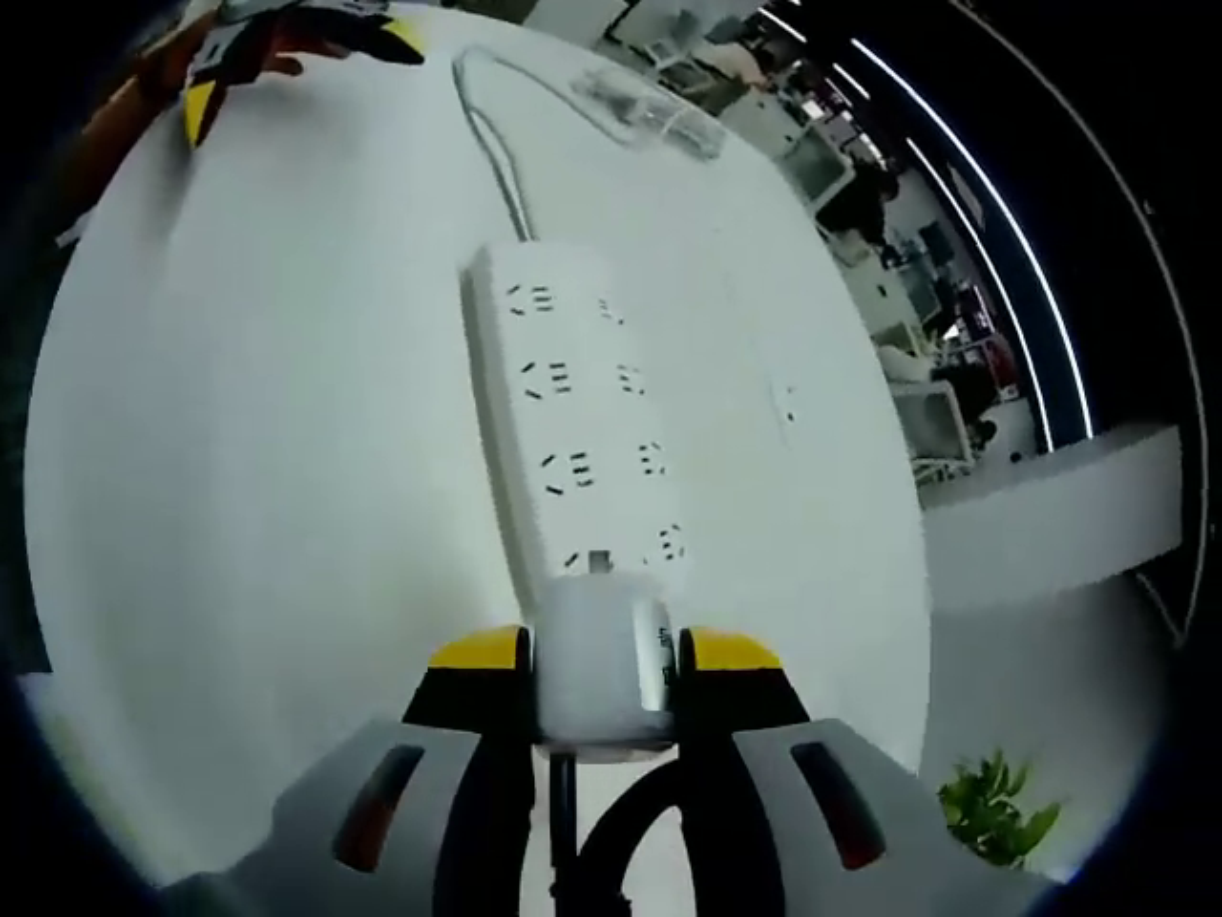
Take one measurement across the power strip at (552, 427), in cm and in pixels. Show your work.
True size ≈ 9.0 cm
Endpoints: (493, 442), (653, 402)
Size in pixels = √((653 - 493)² + (442 - 402)²) = 165 px
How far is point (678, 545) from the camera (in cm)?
20.8
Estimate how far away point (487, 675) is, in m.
0.08
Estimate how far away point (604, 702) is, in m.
0.08
